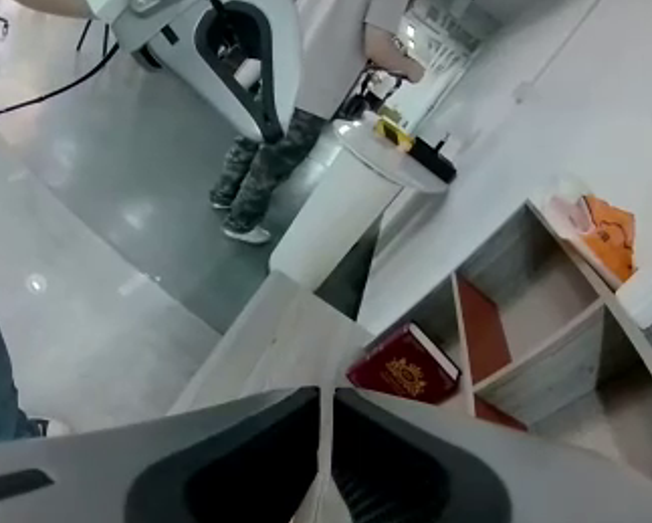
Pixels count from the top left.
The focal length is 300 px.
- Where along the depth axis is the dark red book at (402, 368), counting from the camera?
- 24.6in
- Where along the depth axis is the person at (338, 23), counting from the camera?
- 31.1in
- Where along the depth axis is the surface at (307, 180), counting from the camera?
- 88.4in
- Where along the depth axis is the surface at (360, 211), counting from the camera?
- 45.7in
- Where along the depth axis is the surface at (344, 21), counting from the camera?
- 30.8in
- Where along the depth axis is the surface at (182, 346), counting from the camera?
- 45.7in
